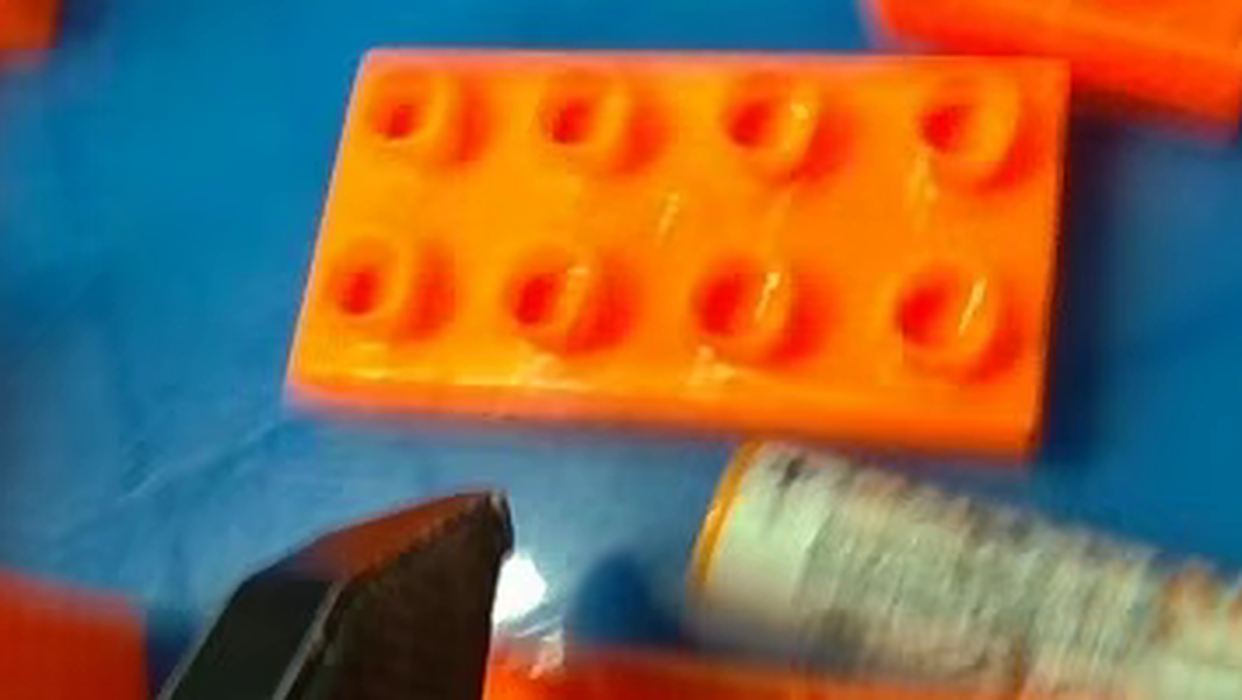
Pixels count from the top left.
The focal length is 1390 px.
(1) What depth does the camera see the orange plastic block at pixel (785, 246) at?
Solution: 110 mm
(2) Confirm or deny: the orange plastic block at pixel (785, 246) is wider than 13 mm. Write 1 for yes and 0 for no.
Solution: 1
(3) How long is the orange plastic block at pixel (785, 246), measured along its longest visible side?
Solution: 63 mm
